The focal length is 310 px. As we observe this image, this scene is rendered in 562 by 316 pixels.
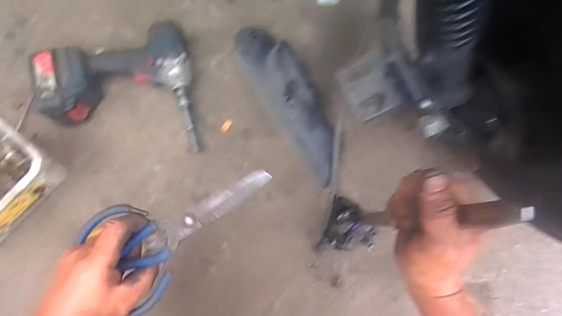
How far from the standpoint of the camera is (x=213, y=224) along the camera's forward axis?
0.487 m

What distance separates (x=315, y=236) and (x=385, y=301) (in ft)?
0.452

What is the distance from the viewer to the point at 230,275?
18.87 inches

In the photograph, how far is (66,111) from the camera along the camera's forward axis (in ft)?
1.589

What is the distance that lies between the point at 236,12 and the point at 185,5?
0.102 metres

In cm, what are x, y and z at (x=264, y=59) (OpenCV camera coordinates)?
(-2.8, -16.8, 53.6)

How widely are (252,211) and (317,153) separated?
0.140 metres

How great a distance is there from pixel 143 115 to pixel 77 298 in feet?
1.174

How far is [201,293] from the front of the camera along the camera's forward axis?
0.463 m

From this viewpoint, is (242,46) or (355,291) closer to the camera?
(355,291)

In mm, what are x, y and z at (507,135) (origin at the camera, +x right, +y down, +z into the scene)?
(225, -23, 313)

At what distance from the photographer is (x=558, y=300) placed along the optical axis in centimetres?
47.3

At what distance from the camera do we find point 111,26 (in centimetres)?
60.6

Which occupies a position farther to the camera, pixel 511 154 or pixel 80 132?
pixel 80 132

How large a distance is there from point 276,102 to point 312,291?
304 mm

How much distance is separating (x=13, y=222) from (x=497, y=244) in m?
0.751

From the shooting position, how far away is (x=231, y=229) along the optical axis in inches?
19.45

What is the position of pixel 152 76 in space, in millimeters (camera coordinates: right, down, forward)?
(-218, -138, 536)

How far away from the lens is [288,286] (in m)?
0.478

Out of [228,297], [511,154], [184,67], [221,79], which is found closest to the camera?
[511,154]

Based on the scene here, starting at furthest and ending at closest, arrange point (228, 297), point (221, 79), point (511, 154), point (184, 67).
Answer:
point (221, 79) → point (184, 67) → point (228, 297) → point (511, 154)

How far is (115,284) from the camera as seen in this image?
0.278 m
